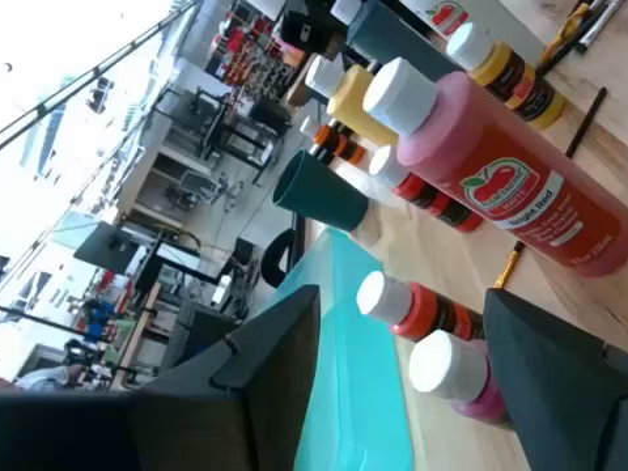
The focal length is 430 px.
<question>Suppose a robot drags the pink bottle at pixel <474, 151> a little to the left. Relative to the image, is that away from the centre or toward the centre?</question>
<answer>toward the centre</answer>
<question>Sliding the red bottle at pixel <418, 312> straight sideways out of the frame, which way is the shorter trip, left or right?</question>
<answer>right</answer>
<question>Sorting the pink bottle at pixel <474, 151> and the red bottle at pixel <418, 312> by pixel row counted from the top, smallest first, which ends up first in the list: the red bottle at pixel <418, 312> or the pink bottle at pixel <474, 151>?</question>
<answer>the pink bottle</answer>
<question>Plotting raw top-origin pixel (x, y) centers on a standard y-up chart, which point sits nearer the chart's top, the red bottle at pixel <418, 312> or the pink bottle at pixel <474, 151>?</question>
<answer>the red bottle</answer>
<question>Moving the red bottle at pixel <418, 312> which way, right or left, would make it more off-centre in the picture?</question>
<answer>right</answer>
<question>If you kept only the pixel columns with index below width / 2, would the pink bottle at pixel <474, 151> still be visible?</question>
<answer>no</answer>
